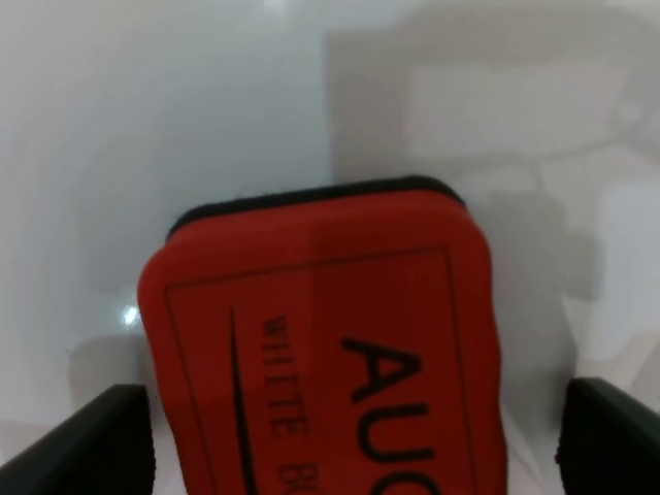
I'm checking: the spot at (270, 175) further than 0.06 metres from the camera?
Yes.
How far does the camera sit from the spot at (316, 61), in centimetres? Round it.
10 centimetres.
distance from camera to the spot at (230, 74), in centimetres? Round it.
10 centimetres.
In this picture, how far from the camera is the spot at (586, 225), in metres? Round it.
0.11 metres.
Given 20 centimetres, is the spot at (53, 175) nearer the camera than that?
Yes.
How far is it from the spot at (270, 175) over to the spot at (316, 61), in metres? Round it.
0.02 metres.
